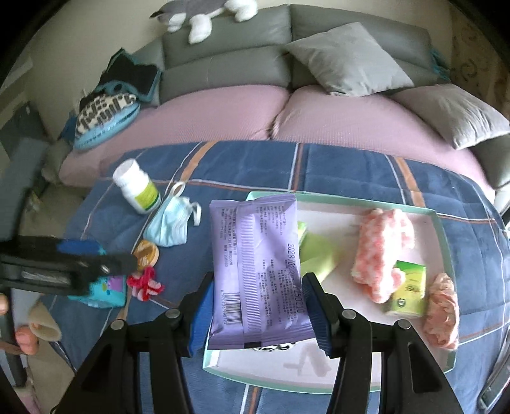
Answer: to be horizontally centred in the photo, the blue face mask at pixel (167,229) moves right.
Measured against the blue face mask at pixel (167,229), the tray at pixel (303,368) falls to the right in the image.
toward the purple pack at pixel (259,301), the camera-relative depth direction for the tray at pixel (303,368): closer
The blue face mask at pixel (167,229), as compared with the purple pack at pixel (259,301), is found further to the left in the image.
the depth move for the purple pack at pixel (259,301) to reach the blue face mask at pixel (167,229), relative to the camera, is farther
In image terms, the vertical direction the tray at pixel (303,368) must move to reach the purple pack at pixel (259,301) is up.
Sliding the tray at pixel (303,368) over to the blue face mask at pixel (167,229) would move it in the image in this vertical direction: up.
